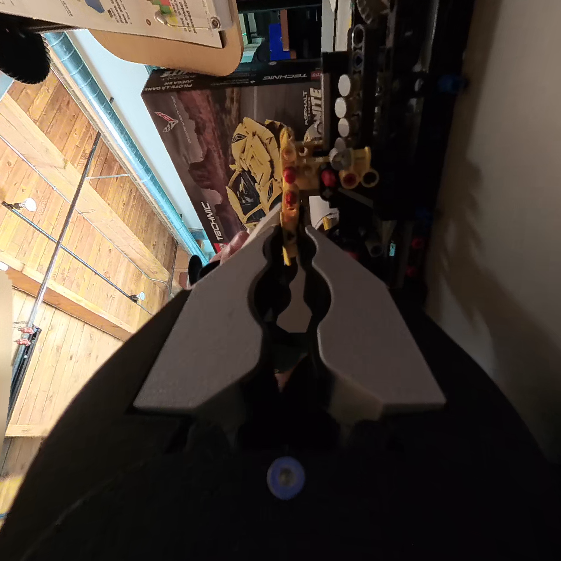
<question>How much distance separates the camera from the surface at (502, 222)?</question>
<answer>88 mm.</answer>
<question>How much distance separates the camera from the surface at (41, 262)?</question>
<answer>3360 mm.</answer>
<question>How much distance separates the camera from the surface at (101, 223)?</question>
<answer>4186 mm.</answer>
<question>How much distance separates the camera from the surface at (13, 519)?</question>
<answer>52 mm.</answer>
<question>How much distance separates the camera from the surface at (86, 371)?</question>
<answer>3952 mm.</answer>
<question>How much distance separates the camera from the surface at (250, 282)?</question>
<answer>99 mm.</answer>
